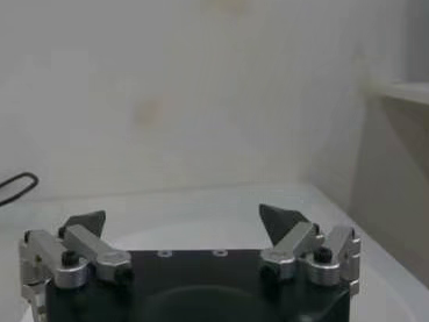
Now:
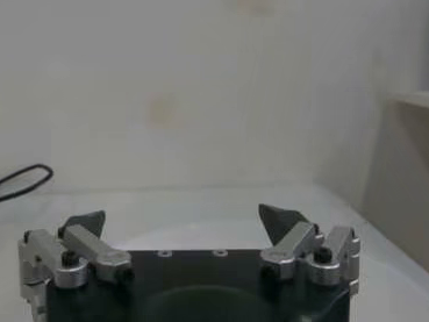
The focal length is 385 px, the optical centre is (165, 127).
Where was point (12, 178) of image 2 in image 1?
[1, 187]
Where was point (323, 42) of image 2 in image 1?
[303, 39]
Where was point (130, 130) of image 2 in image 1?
[115, 135]
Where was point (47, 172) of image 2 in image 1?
[32, 180]
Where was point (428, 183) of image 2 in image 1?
[416, 175]
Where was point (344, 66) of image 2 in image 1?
[325, 62]
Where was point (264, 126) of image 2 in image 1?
[247, 125]
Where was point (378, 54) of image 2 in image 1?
[358, 48]
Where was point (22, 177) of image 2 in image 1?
[10, 185]
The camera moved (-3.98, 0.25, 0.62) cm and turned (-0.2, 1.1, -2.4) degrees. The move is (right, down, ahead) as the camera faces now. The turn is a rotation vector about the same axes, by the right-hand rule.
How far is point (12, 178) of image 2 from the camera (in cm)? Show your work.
Same point in image 1: (1, 187)
Lens distortion: small
Corrected for the turn = (1, 187) rotated by (0.2, -1.1, 2.4) degrees = (-10, 179)
Parallax in x = -10 − 12 = -22 px
Pixels from centre = -10 − 165 = -175 px
Depth = (focal length × move right − pixels from centre × move ahead) / parallax = (385 × (-3.98) − (-175) × 0.62) / (-22) = (-1532.3 − (-108.5)) / (-22) = -1423.8 / (-22) = 64.7 cm
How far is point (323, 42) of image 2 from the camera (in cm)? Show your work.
Same point in image 1: (303, 39)
Lens distortion: small
Corrected for the turn = (303, 39) rotated by (0.2, -1.1, 2.4) degrees = (298, 44)
Parallax in x = 298 − 323 = -25 px
Pixels from centre = 298 − 165 = 133 px
Depth = (focal length × move right − pixels from centre × move ahead) / parallax = (385 × (-3.98) − 133 × 0.62) / (-25) = (-1532.3 − 82.46) / (-25) = -1614.76 / (-25) = 64.6 cm
